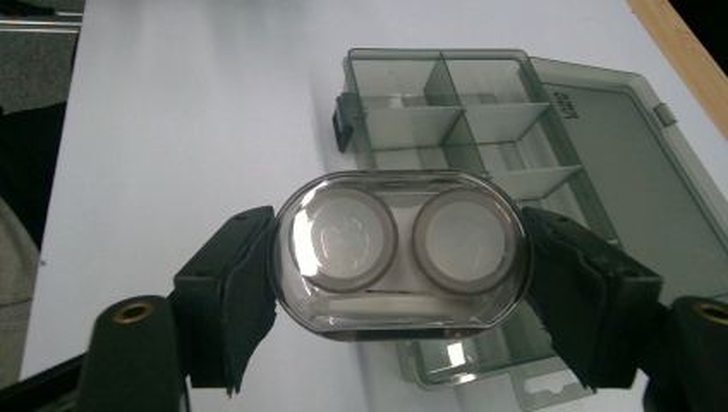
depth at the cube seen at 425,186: Not in this picture.
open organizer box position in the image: 481,112
